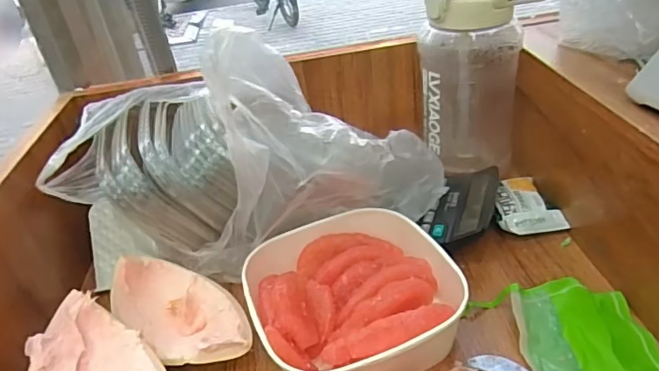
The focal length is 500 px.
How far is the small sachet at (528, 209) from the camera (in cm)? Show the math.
Opposite edges: (496, 221), (568, 221)
True span ≈ 7.3 cm
Span in pixels = 568 - 496 = 72 px
Depth = focal length * true span / span in pixels = 500 * 7.3 / 72 = 50.7 cm
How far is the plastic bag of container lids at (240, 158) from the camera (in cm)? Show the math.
Opposite edges: (95, 274), (440, 160)
True span ≈ 33.7 cm
Span in pixels = sqrt((440 - 95)^2 + (274 - 160)^2) = 363 px
Depth = focal length * true span / span in pixels = 500 * 33.7 / 363 = 46.4 cm
